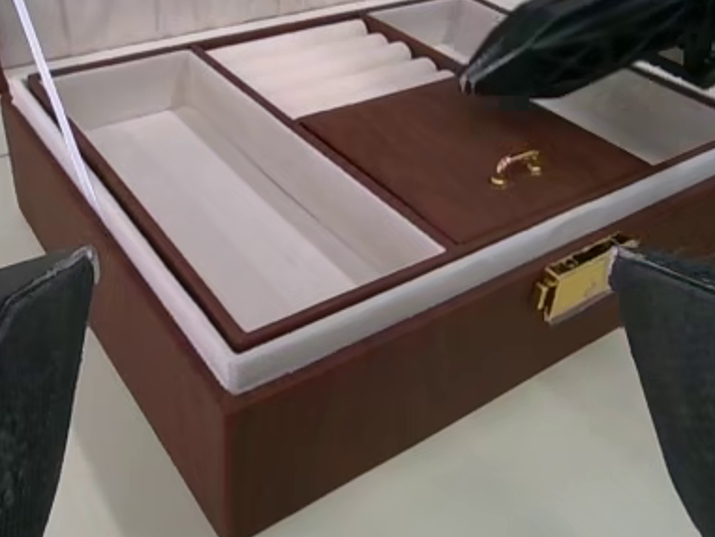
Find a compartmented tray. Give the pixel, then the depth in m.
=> column 252, row 190, 0.240 m
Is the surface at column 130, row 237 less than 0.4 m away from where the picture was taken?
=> yep
